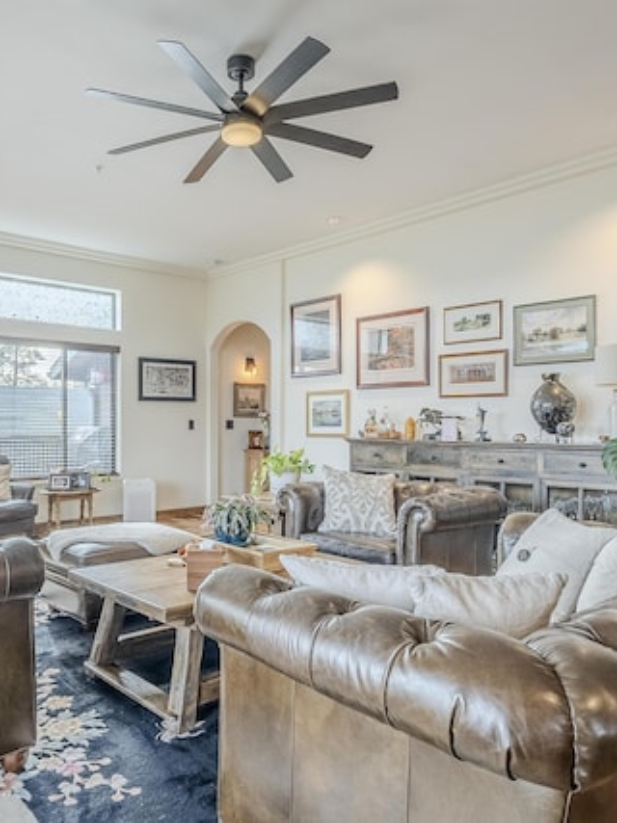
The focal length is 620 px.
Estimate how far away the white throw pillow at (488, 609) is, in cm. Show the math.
Edges: (411, 593), (561, 595)
Physical size ~ 34.2 cm
Size in the image = sqrt((561 - 411)**2 + (595 - 593)**2) = 150 px
Distance from the camera = focal length * physical size / size in the image = 620 * 34.2 / 150 = 141.4 cm
